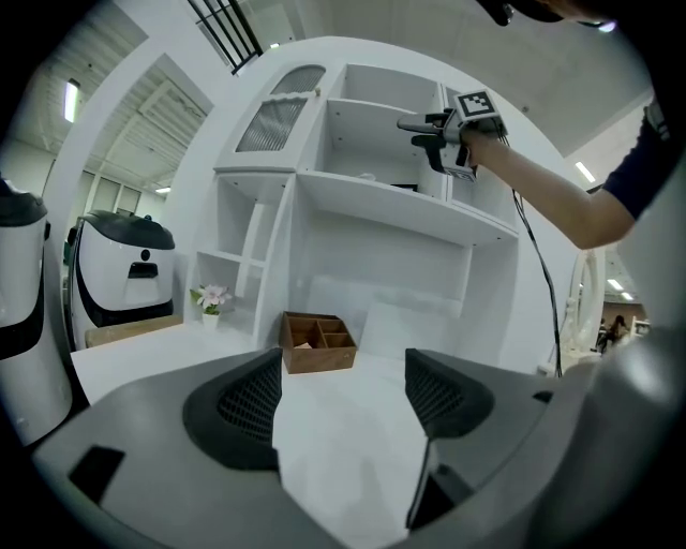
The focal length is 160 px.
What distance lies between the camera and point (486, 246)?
1.640 ft

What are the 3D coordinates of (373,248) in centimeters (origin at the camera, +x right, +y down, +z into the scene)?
(11.6, -10.3, 63.9)

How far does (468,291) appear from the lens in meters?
0.567

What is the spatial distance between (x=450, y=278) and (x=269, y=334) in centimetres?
70.6

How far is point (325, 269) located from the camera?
2.154ft

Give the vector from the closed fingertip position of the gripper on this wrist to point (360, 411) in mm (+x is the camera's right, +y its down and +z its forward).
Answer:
(25, 232, 166)

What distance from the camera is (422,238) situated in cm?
62.1

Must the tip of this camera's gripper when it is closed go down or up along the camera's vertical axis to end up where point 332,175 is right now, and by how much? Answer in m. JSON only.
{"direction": "up", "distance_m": 0.303}

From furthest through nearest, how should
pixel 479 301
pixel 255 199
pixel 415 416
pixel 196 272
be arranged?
pixel 255 199 → pixel 479 301 → pixel 196 272 → pixel 415 416

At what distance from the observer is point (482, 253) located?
0.514 meters

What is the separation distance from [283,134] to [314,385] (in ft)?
2.234

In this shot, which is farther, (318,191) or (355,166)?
(355,166)

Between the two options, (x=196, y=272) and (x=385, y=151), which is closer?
(x=196, y=272)

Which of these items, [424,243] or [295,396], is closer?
[295,396]

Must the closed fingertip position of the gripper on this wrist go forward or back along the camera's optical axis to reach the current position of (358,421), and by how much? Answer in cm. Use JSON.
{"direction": "forward", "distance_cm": 13.4}

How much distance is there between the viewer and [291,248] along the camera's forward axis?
1.549 ft

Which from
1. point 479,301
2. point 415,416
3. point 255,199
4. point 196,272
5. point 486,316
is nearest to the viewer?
point 415,416

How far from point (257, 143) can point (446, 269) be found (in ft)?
2.698

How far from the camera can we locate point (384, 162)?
0.604 metres

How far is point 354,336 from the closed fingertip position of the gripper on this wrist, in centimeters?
56.0

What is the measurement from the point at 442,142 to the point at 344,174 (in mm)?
467

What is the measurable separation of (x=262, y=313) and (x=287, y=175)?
36.5cm

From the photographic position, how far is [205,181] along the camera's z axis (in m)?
0.381

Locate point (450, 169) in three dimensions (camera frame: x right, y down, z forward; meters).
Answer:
(0.186, -0.182, 0.225)

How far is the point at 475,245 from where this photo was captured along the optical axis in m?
0.537

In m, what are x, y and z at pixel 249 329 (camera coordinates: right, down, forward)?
(-0.333, 0.196, 0.501)

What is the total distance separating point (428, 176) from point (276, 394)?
64.2 centimetres
